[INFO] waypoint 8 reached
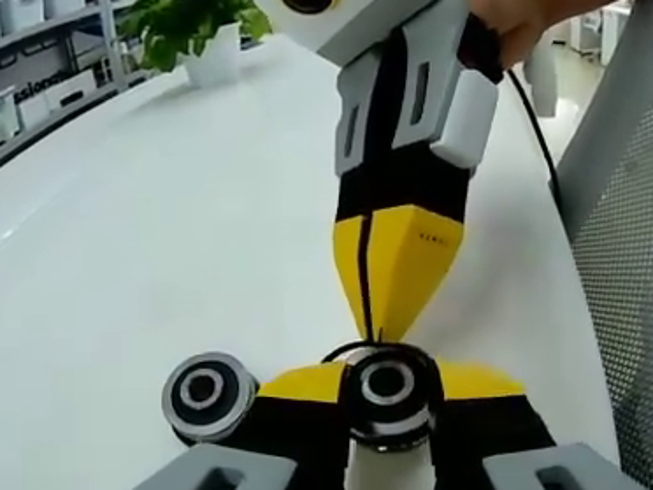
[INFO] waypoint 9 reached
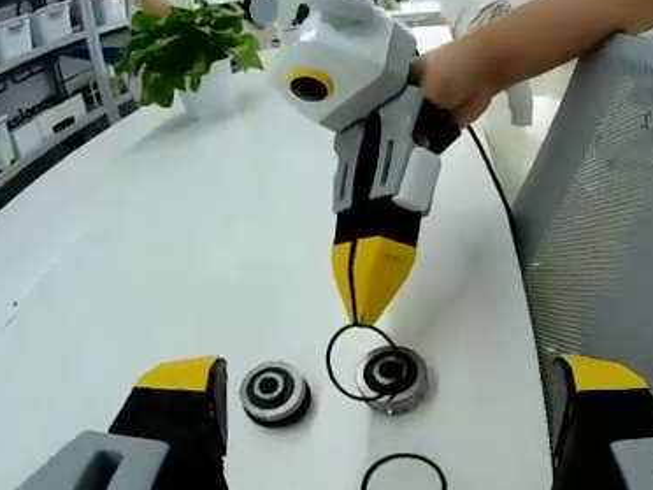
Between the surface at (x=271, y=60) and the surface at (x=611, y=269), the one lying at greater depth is the surface at (x=271, y=60).
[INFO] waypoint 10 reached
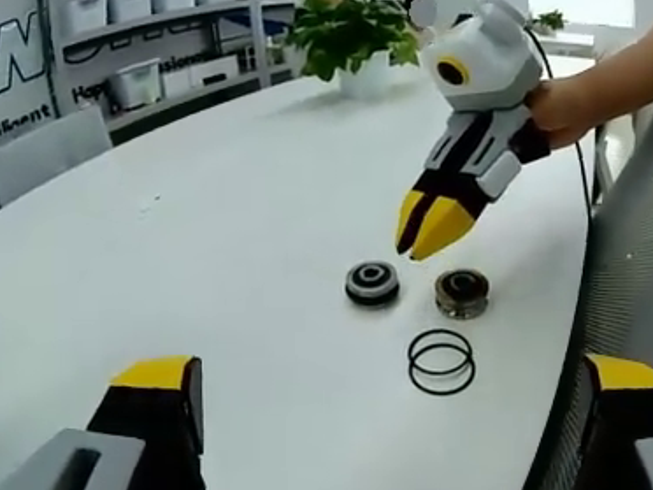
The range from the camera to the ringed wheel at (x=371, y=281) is 295mm.
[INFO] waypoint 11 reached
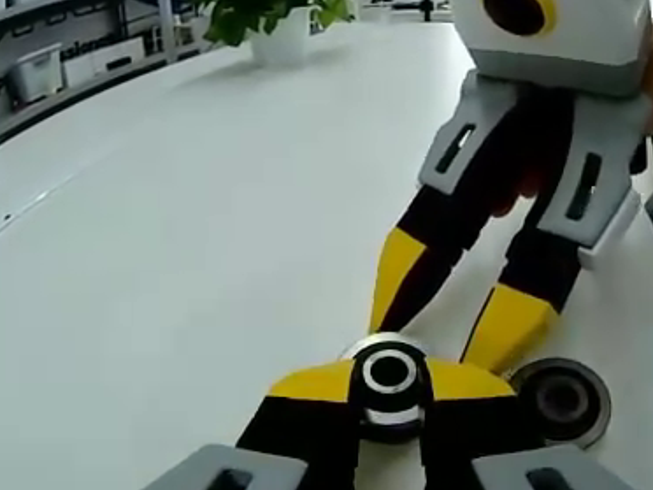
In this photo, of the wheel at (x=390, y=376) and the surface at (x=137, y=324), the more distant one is the surface at (x=137, y=324).
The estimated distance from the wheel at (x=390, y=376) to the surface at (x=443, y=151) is 96mm.
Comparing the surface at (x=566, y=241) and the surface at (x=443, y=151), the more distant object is the surface at (x=443, y=151).
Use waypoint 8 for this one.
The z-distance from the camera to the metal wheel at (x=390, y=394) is 121mm.
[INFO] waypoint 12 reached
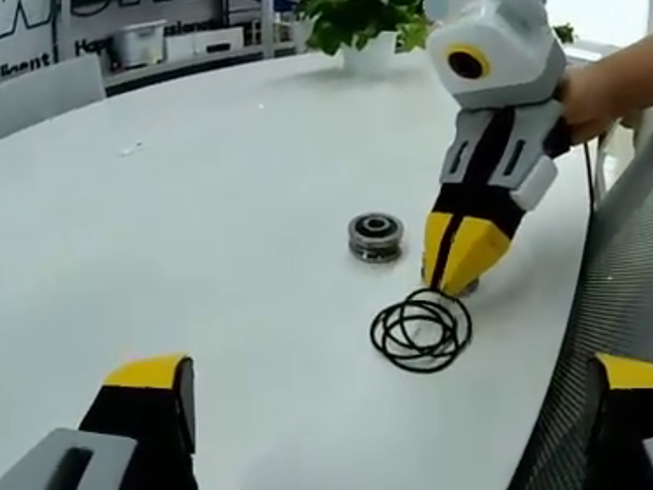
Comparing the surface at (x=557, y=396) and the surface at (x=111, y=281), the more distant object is the surface at (x=111, y=281).
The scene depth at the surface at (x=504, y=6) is 162mm.
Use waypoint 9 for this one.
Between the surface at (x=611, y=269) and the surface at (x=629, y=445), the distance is 180mm.
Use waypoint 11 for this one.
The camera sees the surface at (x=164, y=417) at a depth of 143mm.
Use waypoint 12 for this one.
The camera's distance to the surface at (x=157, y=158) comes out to 490mm.
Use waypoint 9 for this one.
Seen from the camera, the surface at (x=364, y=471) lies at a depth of 180mm.
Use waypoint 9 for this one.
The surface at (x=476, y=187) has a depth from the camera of 366mm.
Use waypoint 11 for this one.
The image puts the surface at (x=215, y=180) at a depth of 319mm.
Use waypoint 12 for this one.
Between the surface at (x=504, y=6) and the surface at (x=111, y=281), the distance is 344mm.
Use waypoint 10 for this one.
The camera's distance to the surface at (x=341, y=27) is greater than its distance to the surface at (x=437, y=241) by 569mm.
